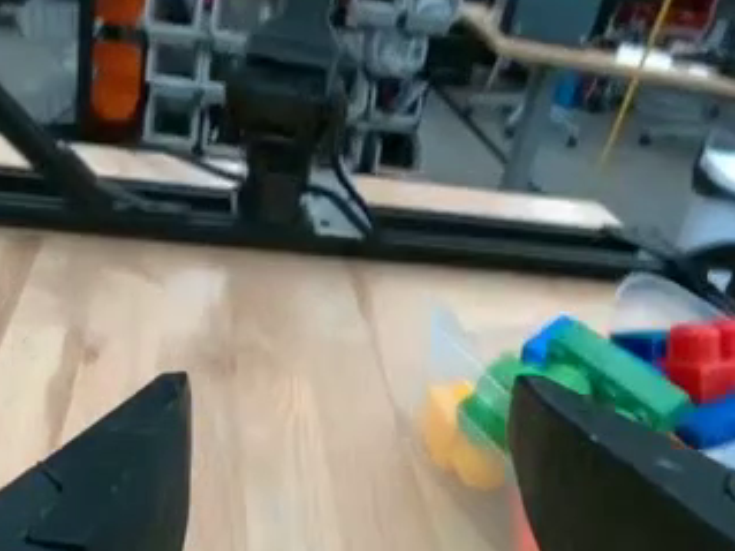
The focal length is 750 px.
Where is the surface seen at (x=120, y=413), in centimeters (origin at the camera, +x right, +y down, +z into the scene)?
(-3.0, 1.7, 8.8)

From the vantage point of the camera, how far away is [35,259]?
506 mm

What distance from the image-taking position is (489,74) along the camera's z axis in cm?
409.0

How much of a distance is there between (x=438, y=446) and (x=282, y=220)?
243 millimetres

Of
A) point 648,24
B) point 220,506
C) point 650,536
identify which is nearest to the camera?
point 650,536

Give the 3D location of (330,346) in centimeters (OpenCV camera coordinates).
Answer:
(-2.6, 4.7, 49.3)

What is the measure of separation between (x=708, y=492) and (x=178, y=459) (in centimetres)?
5.7

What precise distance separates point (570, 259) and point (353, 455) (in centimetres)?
32.5

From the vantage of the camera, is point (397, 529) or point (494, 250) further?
point (494, 250)

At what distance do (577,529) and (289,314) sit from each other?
0.434 metres

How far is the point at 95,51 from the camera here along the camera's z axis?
2.233m

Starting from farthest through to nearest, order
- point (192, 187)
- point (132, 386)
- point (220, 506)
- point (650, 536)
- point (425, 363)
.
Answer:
point (192, 187)
point (425, 363)
point (132, 386)
point (220, 506)
point (650, 536)

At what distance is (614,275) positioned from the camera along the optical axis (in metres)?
0.668

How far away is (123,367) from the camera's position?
1.397 ft

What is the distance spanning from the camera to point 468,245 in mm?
630

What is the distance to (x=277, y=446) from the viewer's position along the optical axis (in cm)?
40.0

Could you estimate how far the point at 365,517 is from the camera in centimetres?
37.0

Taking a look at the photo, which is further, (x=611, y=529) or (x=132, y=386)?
(x=132, y=386)

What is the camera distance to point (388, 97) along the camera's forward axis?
7.027 ft

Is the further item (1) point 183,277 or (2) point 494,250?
(2) point 494,250

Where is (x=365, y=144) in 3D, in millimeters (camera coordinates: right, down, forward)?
(-13, -370, 2125)

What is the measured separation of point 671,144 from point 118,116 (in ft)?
9.797

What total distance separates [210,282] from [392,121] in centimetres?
167.3
